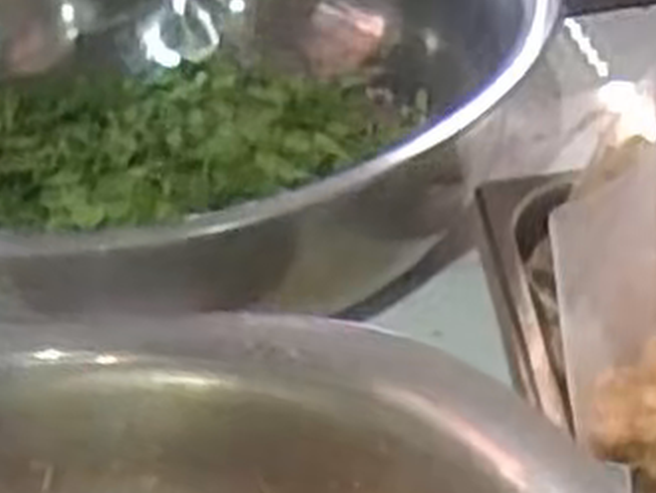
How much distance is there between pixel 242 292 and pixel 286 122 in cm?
26.6

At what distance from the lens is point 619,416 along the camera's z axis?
602mm

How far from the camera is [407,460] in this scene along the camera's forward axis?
2.112 feet

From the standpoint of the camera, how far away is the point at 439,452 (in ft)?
2.02

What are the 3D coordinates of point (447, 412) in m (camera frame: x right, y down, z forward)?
(0.055, 0.076, 0.610)

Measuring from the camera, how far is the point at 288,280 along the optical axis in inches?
34.75

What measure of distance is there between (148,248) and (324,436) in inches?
9.25

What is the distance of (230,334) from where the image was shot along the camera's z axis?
0.69 m

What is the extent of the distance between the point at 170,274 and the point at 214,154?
172mm

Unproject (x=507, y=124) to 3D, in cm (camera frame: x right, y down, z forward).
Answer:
(15.1, -10.2, 112.1)

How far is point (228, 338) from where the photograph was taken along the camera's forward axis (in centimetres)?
69.1

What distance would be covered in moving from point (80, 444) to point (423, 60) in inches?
18.74

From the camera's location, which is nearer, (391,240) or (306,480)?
(306,480)

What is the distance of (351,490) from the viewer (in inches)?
26.60

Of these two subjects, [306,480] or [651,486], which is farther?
[306,480]

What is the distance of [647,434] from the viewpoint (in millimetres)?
590

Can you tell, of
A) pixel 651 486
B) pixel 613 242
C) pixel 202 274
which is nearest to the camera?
pixel 651 486

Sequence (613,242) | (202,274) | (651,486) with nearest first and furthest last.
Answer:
1. (651,486)
2. (613,242)
3. (202,274)

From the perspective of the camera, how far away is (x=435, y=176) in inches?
35.63

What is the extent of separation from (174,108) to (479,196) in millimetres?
305

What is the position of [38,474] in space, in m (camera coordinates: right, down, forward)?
(-0.155, 0.122, 0.718)

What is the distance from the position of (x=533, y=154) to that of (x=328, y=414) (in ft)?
1.63

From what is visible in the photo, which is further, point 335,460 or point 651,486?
point 335,460
